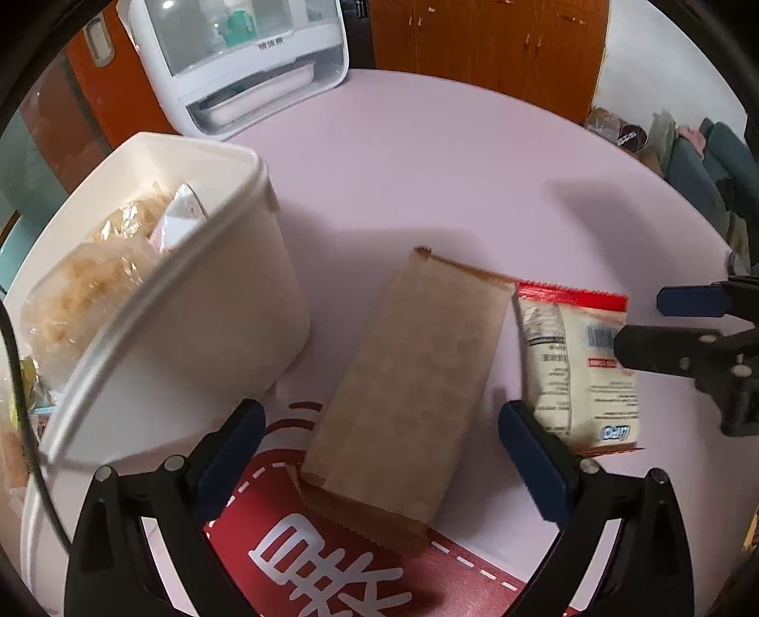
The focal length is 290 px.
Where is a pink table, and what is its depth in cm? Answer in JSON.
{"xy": [427, 166], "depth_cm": 19.7}
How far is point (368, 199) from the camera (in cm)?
18.2
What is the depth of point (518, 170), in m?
0.191
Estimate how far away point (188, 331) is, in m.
0.066
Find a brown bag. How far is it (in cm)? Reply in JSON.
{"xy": [407, 385], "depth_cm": 11.0}
